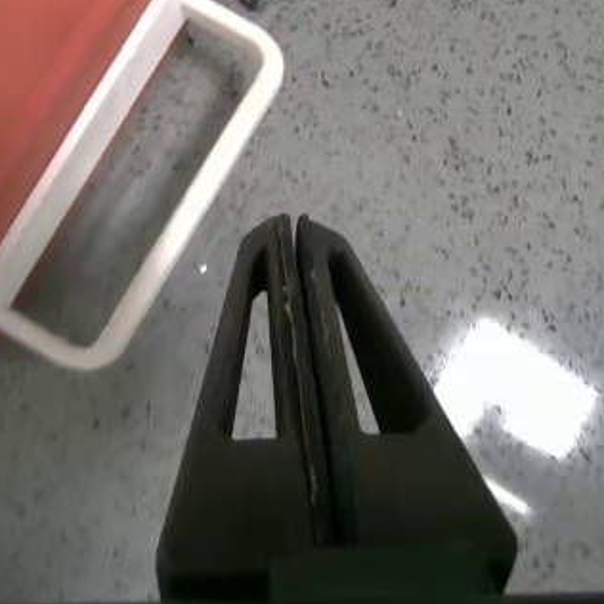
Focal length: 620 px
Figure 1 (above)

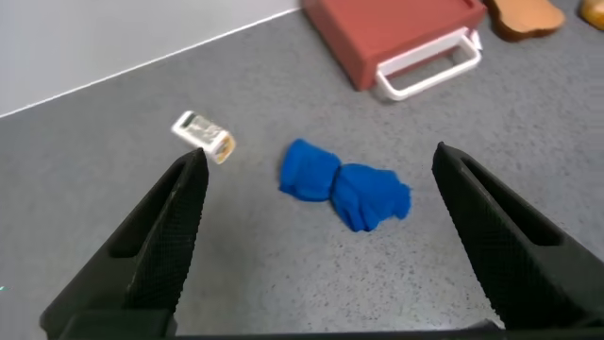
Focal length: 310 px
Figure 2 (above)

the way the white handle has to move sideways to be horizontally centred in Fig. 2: left.
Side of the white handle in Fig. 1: left.
